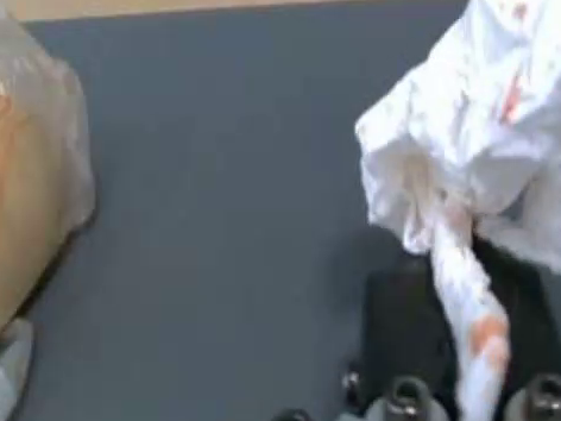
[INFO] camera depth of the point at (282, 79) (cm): 19.1
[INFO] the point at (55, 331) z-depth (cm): 14.4
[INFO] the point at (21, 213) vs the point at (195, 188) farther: point at (195, 188)
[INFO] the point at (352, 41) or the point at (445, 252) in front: point at (445, 252)
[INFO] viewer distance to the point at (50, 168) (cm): 14.6
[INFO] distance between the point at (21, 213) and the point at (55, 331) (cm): 2.1
